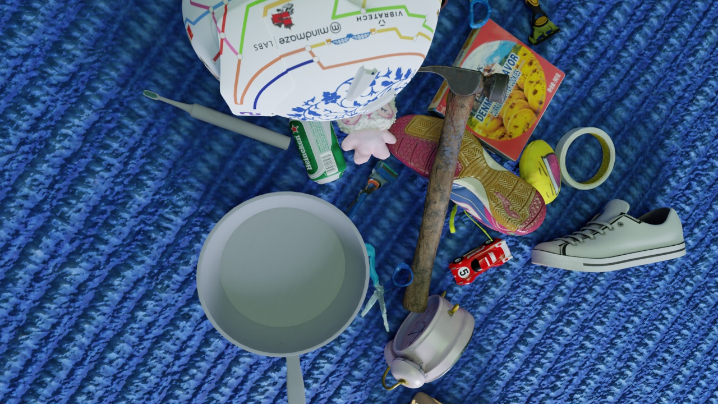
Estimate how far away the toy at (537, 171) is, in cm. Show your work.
Edge pixels: (545, 141), (545, 204)
Real size across the line of sight ≈ 9.0 cm
Apparent size = 204 - 141 = 63 px
Focal length ≈ 510 px
Depth = focal length * real size / apparent size = 510 * 9.0 / 63 = 72.9 cm
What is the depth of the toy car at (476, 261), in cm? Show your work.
Edge pixels: (453, 276), (507, 245)
Real size across the line of sight ≈ 9.2 cm
Apparent size = sqrt((507 - 453)^2 + (276 - 245)^2) = 62 px
Depth = focal length * real size / apparent size = 510 * 9.2 / 62 = 75.7 cm
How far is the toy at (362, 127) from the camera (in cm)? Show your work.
Edge pixels: (393, 95), (356, 163)
Real size across the line of sight ≈ 10.2 cm
Apparent size = sqrt((393 - 356)^2 + (163 - 95)^2) = 77 px
Depth = focal length * real size / apparent size = 510 * 10.2 / 77 = 67.6 cm
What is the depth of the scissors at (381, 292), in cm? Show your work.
Edge pixels: (410, 268), (384, 327)
Real size across the line of sight ≈ 8.8 cm
Apparent size = sqrt((410 - 384)^2 + (327 - 268)^2) = 64 px
Depth = focal length * real size / apparent size = 510 * 8.8 / 64 = 70.1 cm
